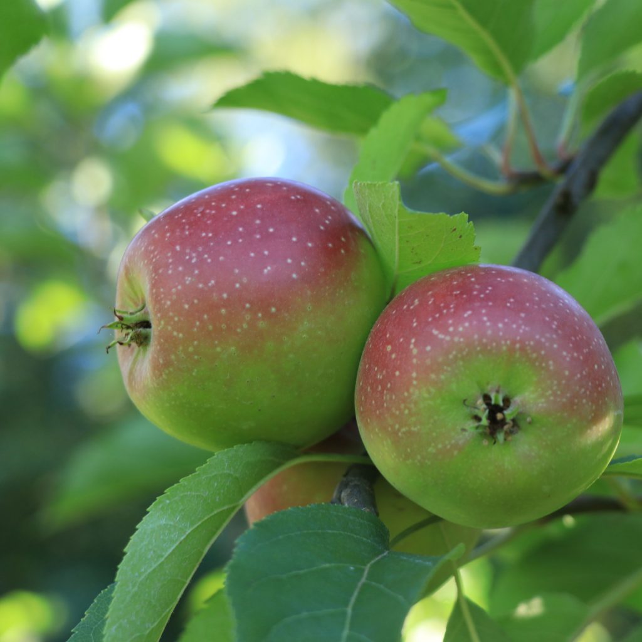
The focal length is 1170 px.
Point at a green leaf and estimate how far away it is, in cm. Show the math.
Location: (312, 102)
Opposite edges: (223, 94), (385, 108)
Apparent size = √((385 − 223)² + (108 − 94)²) = 163 px
True size ≈ 5.4 cm
Depth = focal length × true size ÷ apparent size = 1170 × 5.4 ÷ 163 = 38.8 cm
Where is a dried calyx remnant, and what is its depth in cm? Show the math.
Location: (496, 417)
Opposite edges: (479, 397), (512, 435)
Apparent size = √((512 − 479)² + (435 − 397)²) = 50 px
True size ≈ 1.1 cm
Depth = focal length × true size ÷ apparent size = 1170 × 1.1 ÷ 50 = 25.7 cm
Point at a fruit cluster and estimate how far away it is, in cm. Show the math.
Location: (419, 382)
Opposite edges: (118, 278), (611, 448)
Apparent size = √((611 − 118)² + (448 − 278)²) = 521 px
True size ≈ 12.9 cm
Depth = focal length × true size ÷ apparent size = 1170 × 12.9 ÷ 521 = 29.0 cm
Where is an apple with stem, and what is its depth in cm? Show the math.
Location: (246, 313)
Opposite edges: (160, 427), (335, 202)
Apparent size = √((335 − 160)² + (427 − 202)²) = 285 px
True size ≈ 7.2 cm
Depth = focal length × true size ÷ apparent size = 1170 × 7.2 ÷ 285 = 29.6 cm
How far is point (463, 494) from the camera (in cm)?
26.6
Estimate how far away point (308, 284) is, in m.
0.293
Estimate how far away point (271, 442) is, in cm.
30.1
